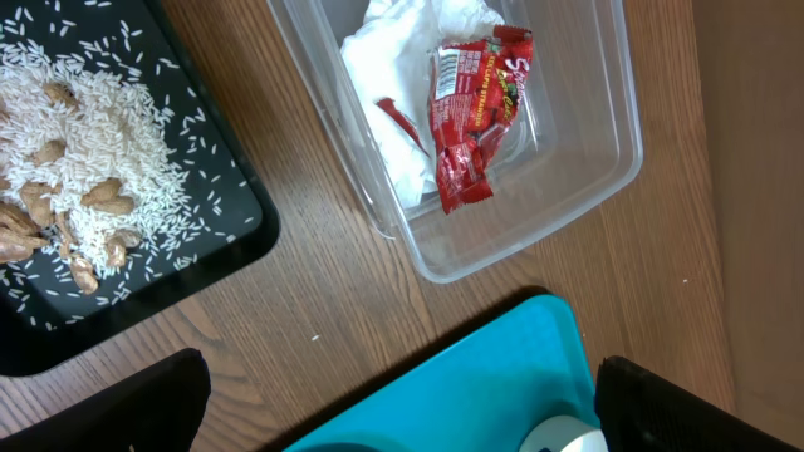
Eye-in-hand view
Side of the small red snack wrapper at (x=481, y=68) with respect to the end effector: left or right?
Right

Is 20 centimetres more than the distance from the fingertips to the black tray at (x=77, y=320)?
Nope

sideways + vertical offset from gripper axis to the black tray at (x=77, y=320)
Left: 22.2 centimetres / down: 10.5 centimetres

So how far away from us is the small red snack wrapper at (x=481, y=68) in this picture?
About 26.7 centimetres

